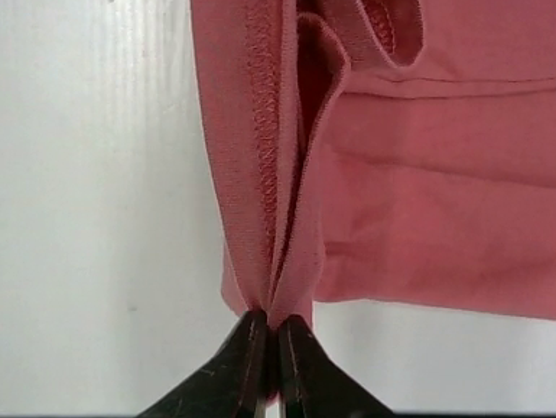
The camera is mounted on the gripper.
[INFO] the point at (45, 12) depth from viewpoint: 267 mm
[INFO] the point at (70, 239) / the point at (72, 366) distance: 72 mm
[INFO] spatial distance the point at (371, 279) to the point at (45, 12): 200 mm
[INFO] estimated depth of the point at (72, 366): 304 mm
